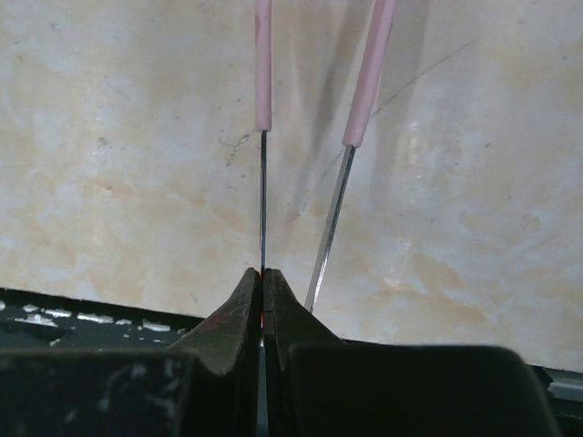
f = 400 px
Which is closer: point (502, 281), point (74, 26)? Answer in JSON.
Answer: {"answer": "point (74, 26)"}
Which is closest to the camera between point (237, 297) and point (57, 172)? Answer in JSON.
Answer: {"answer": "point (237, 297)"}
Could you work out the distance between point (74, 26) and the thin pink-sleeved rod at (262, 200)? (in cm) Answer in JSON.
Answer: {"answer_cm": 11.1}
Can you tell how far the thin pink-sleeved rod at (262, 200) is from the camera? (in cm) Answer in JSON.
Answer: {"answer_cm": 18.4}
